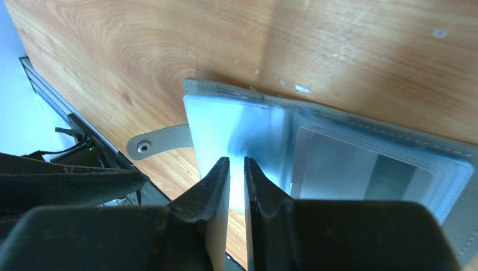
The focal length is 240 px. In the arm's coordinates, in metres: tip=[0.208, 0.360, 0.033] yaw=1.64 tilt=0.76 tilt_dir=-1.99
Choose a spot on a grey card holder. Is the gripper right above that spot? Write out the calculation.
Grey card holder: at (332, 154)
Where the gripper would land: (247, 148)
Error right in the picture ~ 0.057 m
Error up in the picture ~ 0.029 m (as if seen from straight overhead; perspective puts the point's pixel below the landing spot)
Picture right, in the arm's axes = (cos(yaw), sin(yaw)) = (cos(1.64), sin(1.64)) = (-0.069, 0.998)
Picture up, in the arm's axes = (-sin(yaw), cos(yaw)) = (-0.998, -0.069)
Move = error right * picture right + error up * picture up = 0.057 * (-0.069, 0.998) + 0.029 * (-0.998, -0.069) = (-0.033, 0.055) m
Target = tip + move = (0.208, 0.360) + (-0.033, 0.055) = (0.175, 0.415) m
Distance to move = sqrt((-0.033)**2 + 0.055**2) = 0.064 m
Lined up (within 0.02 m)? 0.064 >= 0.02, so no
